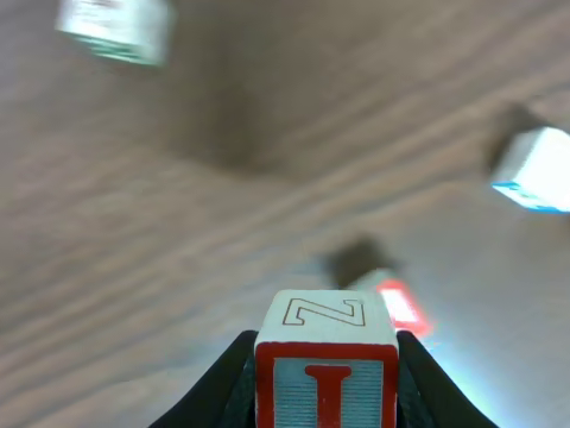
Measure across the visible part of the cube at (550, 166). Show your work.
Actual size ~ 4.0 cm
Edge pixels: (526, 207), (569, 134)
Size in the image = sqrt((569 - 526)**2 + (207 - 134)**2) = 85 px
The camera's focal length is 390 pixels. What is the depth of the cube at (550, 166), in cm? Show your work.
Distance from the camera = focal length * actual size / size in the image = 390 * 4.0 / 85 = 18.4 cm
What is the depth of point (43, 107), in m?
0.196
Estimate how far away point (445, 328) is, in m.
0.210
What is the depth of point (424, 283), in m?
0.208
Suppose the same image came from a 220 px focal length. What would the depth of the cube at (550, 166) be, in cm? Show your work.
Distance from the camera = focal length * actual size / size in the image = 220 * 4.0 / 85 = 10.4 cm
